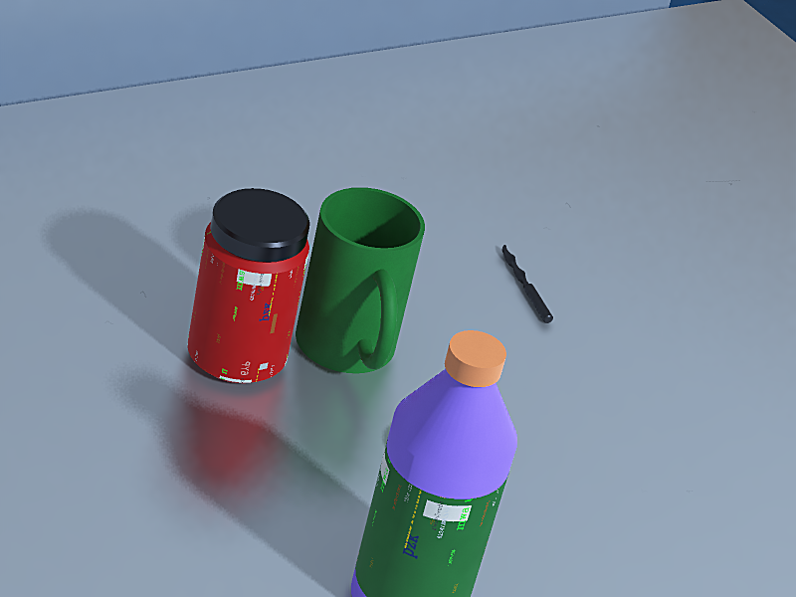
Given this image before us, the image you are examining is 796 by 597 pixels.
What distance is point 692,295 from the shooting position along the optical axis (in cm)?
137.5

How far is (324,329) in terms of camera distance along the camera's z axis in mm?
1216

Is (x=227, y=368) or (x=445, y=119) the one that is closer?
(x=227, y=368)

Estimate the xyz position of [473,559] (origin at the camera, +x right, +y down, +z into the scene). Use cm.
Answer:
(4.1, 14.3, 103.6)

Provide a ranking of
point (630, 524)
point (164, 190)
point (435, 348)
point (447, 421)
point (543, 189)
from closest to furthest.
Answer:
point (447, 421) → point (630, 524) → point (435, 348) → point (164, 190) → point (543, 189)

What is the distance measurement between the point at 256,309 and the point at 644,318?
318mm

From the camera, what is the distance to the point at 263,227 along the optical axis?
3.760ft

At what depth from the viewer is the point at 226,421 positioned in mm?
1173

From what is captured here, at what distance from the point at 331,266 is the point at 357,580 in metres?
0.218

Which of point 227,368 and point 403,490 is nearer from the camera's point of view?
point 403,490

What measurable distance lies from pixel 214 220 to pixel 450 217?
0.290m

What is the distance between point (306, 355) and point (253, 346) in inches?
2.64

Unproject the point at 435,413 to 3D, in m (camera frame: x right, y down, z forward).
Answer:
(0.019, 0.060, 0.983)

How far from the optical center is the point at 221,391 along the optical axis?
119.4 centimetres

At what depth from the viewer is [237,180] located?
1.379 m

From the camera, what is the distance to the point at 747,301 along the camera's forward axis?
1.382 meters

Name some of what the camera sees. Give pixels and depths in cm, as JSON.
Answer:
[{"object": "mug", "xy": [358, 279], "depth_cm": 118.5}]

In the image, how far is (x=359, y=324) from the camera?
47.53 inches
